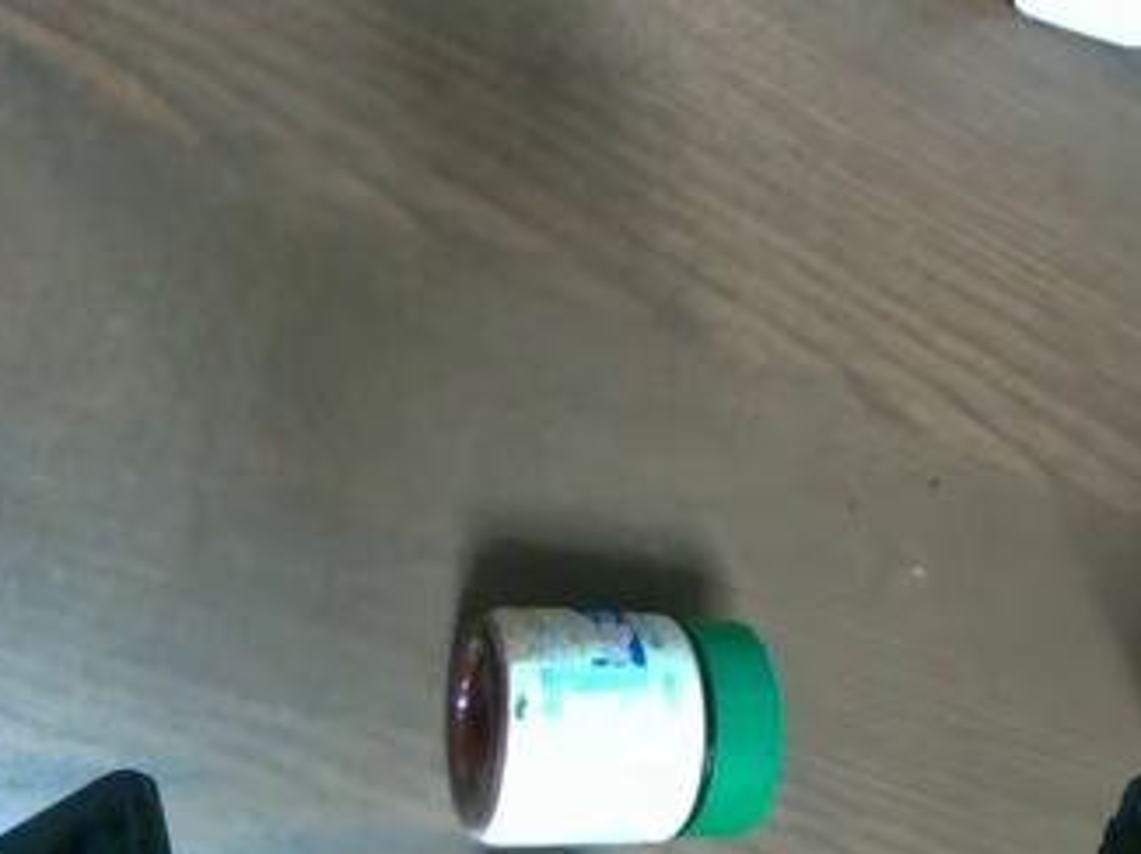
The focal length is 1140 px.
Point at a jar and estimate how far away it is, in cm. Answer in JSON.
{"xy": [614, 708], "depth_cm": 30.9}
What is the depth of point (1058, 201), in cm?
48.7
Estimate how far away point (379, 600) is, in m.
0.354
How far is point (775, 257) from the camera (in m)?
0.427
